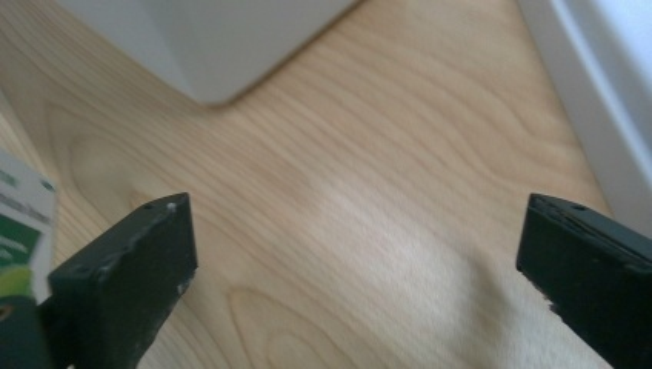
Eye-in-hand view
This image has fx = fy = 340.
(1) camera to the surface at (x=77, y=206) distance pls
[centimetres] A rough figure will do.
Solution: The surface at (x=77, y=206) sits about 13 centimetres away.
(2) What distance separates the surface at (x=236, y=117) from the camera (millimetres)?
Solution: 144 millimetres, roughly.
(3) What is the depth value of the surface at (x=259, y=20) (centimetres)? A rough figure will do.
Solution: About 13 centimetres from the camera.
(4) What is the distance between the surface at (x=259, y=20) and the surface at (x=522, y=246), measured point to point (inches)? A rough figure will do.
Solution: That's roughly 5 inches.
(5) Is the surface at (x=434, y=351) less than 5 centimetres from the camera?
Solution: no
